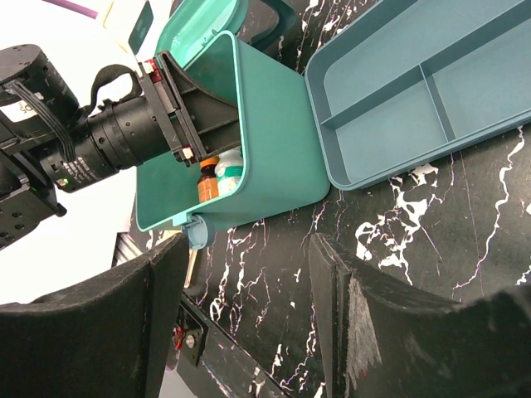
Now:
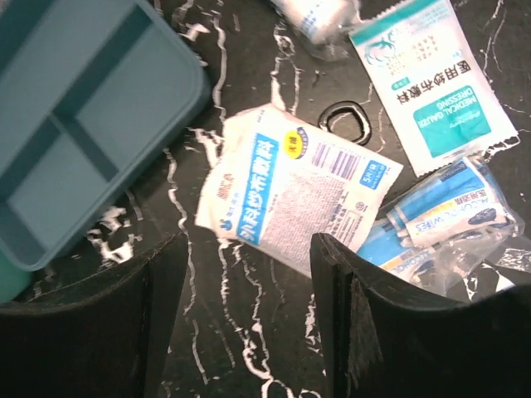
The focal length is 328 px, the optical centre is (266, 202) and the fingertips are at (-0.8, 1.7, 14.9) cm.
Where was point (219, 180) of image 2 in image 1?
out of view
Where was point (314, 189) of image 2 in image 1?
out of view
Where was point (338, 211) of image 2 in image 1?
out of view
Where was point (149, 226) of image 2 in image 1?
[458, 194]
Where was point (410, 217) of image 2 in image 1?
out of view
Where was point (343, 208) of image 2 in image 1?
out of view
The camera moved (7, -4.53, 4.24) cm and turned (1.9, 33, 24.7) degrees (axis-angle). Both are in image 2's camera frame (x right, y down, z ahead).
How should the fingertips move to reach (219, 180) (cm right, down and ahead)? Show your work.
Match in image 1: out of view, so can't triangulate
Depth by eye ≈ 21.9 cm
Right of the camera = (x − centre x) × depth ÷ focal length = (219 − 266) × 21.9 ÷ 328 = -3.1 cm
Down from the camera = (y − centre y) × depth ÷ focal length = (180 − 202) × 21.9 ÷ 328 = -1.5 cm
Offset = (right, down, depth) − fingertips = (-3.1, -1.5, 21.9) − (-0.8, 1.7, 14.9) = (-2.3, -3.2, 7.0) cm
Between the fingers? no
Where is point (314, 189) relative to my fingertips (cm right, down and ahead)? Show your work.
Match in image 1: out of view, so can't triangulate
Depth by eye ≈ 20.0 cm
Right of the camera = (x − centre x) × depth ÷ focal length = (314 − 266) × 20.0 ÷ 328 = 2.9 cm
Down from the camera = (y − centre y) × depth ÷ focal length = (189 − 202) × 20.0 ÷ 328 = -0.8 cm
Offset = (right, down, depth) − fingertips = (2.9, -0.8, 20.0) − (-0.8, 1.7, 14.9) = (3.7, -2.5, 5.1) cm
Between the fingers? no
